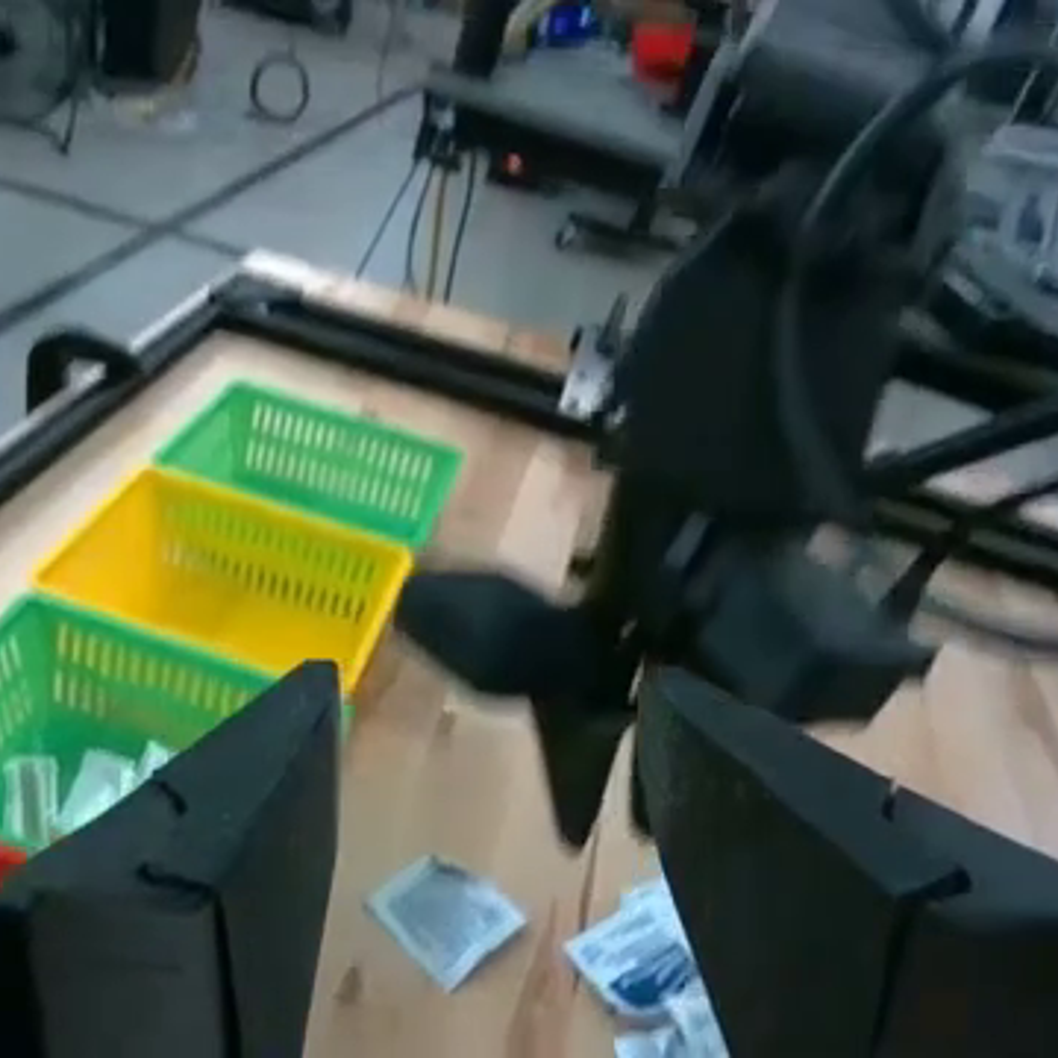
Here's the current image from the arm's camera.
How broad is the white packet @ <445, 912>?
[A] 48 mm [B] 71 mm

[A]

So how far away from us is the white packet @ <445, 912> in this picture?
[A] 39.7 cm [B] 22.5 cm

[A]

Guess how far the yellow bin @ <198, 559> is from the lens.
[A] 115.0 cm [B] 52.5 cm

[B]

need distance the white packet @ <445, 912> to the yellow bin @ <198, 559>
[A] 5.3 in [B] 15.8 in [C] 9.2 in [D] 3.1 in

[C]

